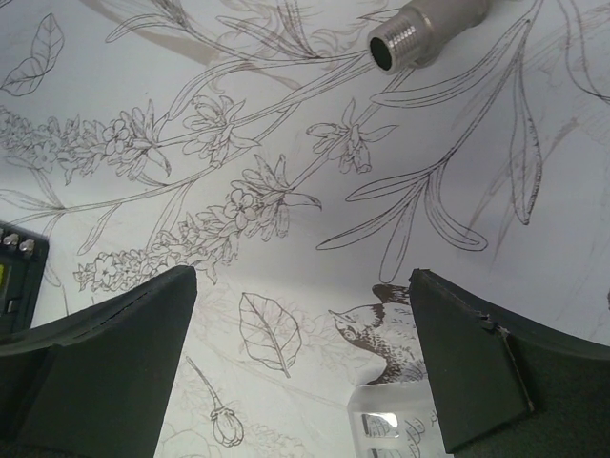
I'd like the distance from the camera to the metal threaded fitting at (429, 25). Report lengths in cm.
15.0 centimetres
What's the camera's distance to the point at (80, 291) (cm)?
24.2 centimetres
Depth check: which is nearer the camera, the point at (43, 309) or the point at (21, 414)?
the point at (21, 414)
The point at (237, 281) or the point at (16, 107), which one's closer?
the point at (237, 281)
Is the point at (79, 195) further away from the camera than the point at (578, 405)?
yes
